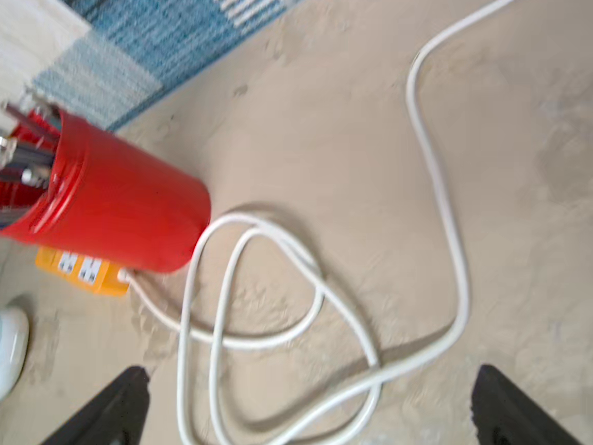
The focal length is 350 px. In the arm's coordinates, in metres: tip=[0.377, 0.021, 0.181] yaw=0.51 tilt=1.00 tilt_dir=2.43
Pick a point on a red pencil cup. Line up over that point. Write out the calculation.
Red pencil cup: at (122, 207)
Going straight down, the gripper lands at: (431, 382)
Gap right in the picture ≈ -0.213 m
Gap up in the picture ≈ 0.118 m
Picture right, in the arm's axes = (cos(yaw), sin(yaw)) = (cos(0.51), sin(0.51)) = (0.873, 0.488)
Picture up, in the arm's axes = (-sin(yaw), cos(yaw)) = (-0.488, 0.873)
Move = gap right × picture right + gap up × picture up = -0.213 × (0.873, 0.488) + 0.118 × (-0.488, 0.873) = (-0.244, -0.001) m
Target = tip + move = (0.377, 0.021) + (-0.244, -0.001) = (0.133, 0.020) m
Length of the move = √((-0.244)² + (-0.001)²) = 0.244 m
Already lined up (within 0.02 m)? 0.244 ≥ 0.02, so no
